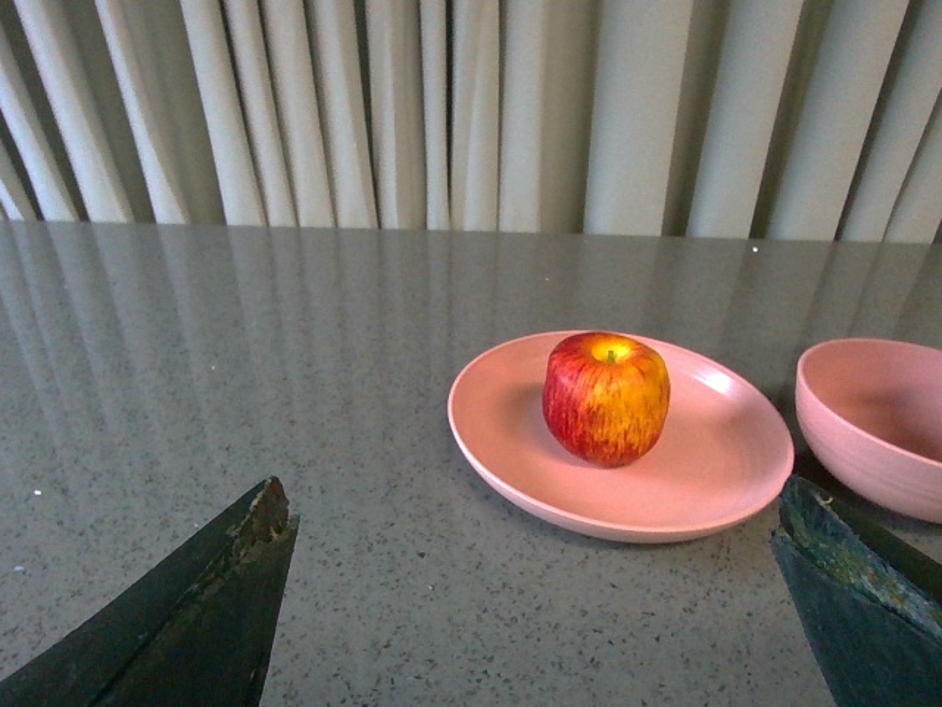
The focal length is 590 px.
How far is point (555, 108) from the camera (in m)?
0.657
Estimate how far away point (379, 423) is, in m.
0.370
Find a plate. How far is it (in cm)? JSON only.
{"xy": [717, 464], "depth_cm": 32.8}
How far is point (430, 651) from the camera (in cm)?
23.4
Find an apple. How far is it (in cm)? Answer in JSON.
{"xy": [607, 389], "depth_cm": 29.5}
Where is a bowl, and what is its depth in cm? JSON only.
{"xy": [869, 394], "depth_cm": 36.7}
